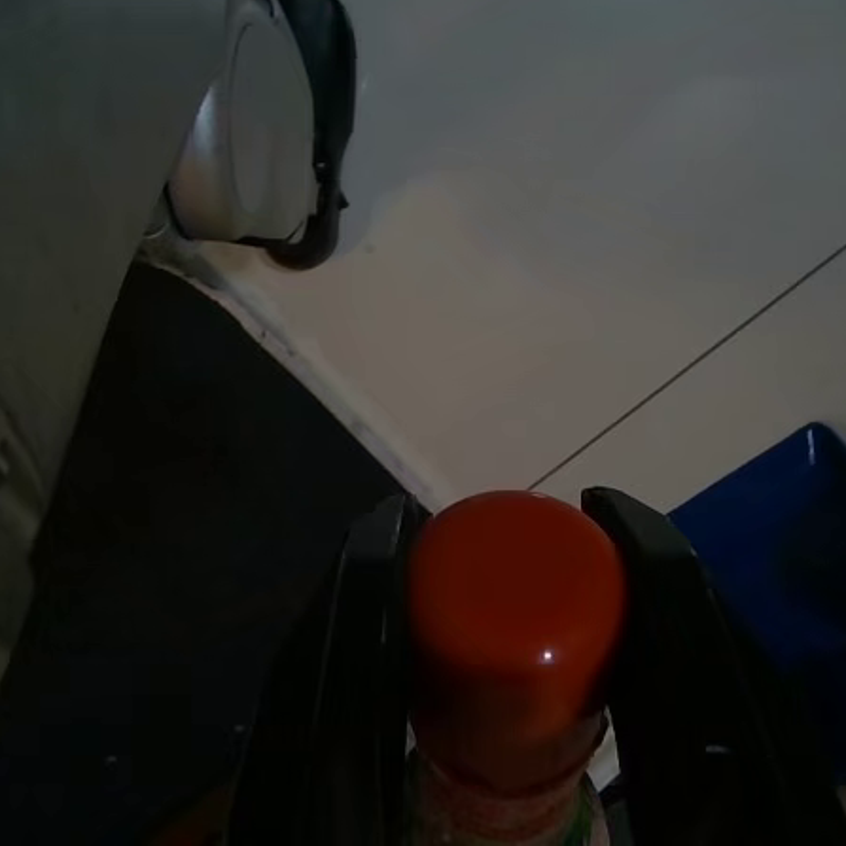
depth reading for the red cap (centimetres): 8
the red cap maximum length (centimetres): 3
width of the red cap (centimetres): 2
